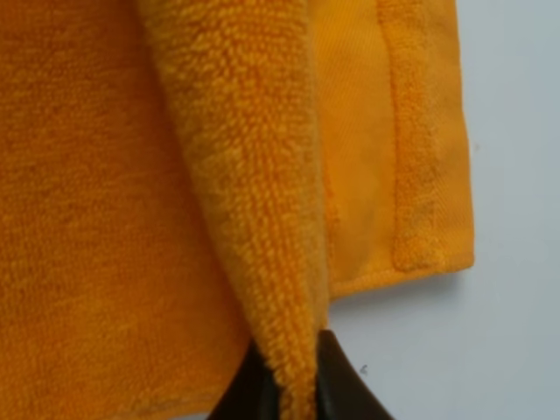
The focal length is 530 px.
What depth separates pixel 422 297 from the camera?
210 millimetres

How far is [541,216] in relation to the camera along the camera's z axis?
227 mm

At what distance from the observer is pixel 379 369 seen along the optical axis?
0.21 meters

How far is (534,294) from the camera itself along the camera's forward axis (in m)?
0.23

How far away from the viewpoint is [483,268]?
219 millimetres

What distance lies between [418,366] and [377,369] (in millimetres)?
19

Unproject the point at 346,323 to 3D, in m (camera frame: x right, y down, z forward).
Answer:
(0.026, 0.041, 0.199)

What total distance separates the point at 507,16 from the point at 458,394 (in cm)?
15.4

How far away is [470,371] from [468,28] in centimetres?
13.8

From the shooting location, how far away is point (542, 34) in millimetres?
215

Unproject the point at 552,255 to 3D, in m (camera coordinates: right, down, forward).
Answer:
(0.120, 0.018, 0.232)

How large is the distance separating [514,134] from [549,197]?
0.111ft

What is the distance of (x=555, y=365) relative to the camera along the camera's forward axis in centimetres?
24.1

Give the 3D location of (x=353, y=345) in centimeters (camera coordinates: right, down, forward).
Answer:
(2.9, 5.0, 20.2)

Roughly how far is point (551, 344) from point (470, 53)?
0.440 feet

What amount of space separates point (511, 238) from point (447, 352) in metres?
0.06

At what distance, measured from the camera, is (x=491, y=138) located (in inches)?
8.36

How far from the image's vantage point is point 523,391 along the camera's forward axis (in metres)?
0.24
